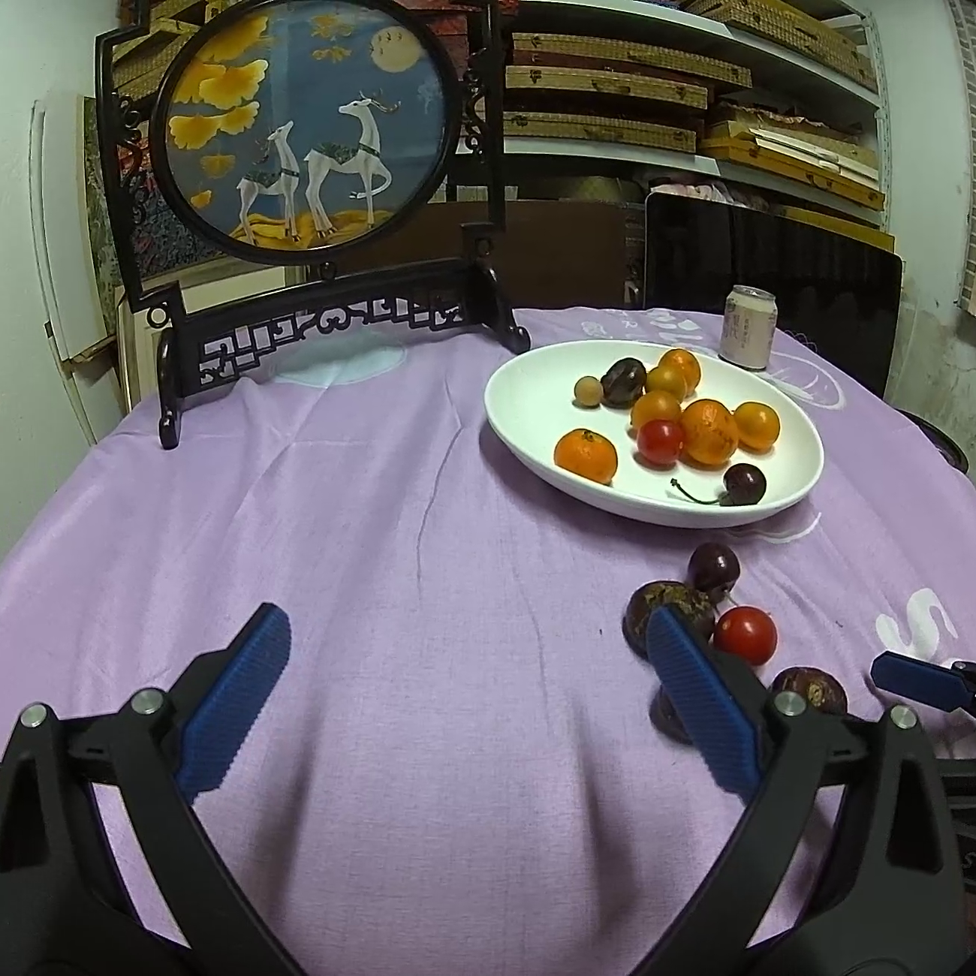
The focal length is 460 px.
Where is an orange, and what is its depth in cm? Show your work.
Pixel: (581, 452)
Edge pixels: (558, 441), (617, 466)
Span in the image = sqrt((617 - 558)**2 + (466 - 441)**2) = 64 px
Real span ~ 3.8 cm
Depth = focal length * real span / span in the image = 460 * 3.8 / 64 = 27.3 cm
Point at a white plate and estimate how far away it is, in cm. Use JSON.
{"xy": [531, 408], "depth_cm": 35.3}
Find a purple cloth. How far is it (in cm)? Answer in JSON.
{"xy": [452, 787], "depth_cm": 14.2}
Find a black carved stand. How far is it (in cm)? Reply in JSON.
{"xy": [210, 347], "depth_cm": 41.2}
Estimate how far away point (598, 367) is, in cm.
40.7
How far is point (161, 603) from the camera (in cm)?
20.9
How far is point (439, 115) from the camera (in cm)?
36.8
